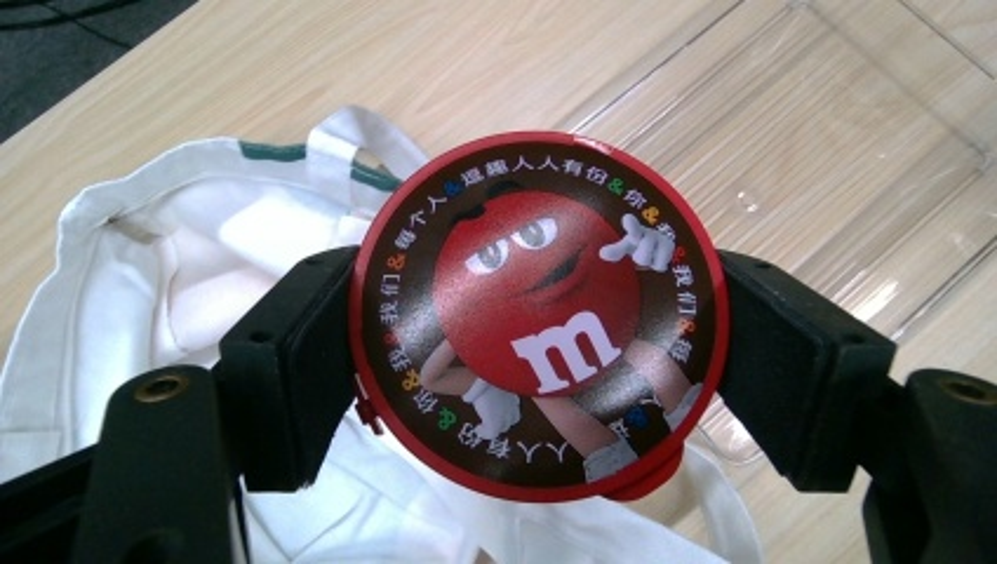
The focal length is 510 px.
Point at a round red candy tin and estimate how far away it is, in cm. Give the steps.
Pixel: (537, 292)
Opposite edges: (351, 316), (725, 316)
Size in pixels = 725 - 351 = 374 px
Real size ≈ 6.5 cm
Distance from the camera = focal length · real size / size in pixels = 510 · 6.5 / 374 = 8.9 cm
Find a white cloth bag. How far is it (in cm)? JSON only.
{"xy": [184, 236], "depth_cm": 29.9}
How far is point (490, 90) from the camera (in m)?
0.327
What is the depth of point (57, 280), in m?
0.230
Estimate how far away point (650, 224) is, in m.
0.090
